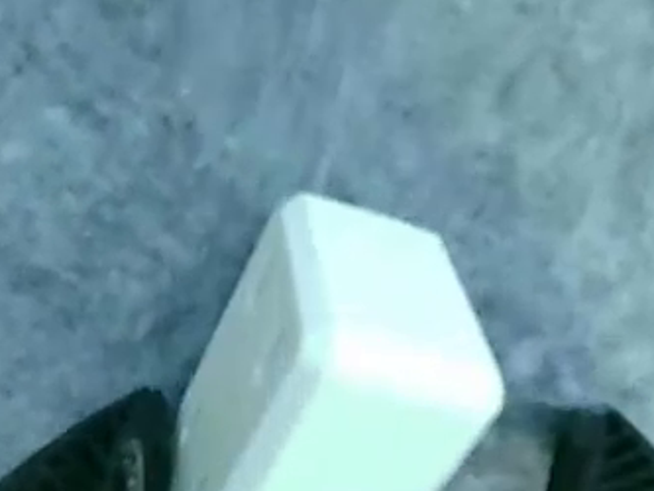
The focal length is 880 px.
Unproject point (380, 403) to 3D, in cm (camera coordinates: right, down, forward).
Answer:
(0.5, 1.5, 8.5)

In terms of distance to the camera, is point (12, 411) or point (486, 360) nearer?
point (486, 360)

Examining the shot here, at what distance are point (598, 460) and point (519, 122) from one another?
0.040 meters

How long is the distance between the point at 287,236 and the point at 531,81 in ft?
0.118

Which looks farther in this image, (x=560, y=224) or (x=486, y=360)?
(x=560, y=224)

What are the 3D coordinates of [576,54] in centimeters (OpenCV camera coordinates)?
(2.9, -2.2, 10.6)

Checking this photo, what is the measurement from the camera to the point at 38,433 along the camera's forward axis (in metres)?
0.115

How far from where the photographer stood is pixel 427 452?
0.087 meters

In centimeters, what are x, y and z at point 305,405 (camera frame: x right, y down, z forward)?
(-0.2, 1.5, 8.5)

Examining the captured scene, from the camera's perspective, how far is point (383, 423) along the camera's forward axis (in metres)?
0.086

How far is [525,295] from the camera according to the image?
11.4 cm

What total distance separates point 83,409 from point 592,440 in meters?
0.063

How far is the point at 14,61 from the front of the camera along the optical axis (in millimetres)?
100

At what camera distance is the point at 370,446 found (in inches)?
3.38

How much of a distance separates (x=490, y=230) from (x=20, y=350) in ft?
0.200

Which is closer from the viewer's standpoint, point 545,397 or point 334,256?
point 334,256

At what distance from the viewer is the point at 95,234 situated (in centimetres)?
10.7

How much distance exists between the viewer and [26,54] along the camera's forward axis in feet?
0.329

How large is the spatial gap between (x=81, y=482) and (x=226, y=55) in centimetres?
5.1

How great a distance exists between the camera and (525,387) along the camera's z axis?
11.7cm
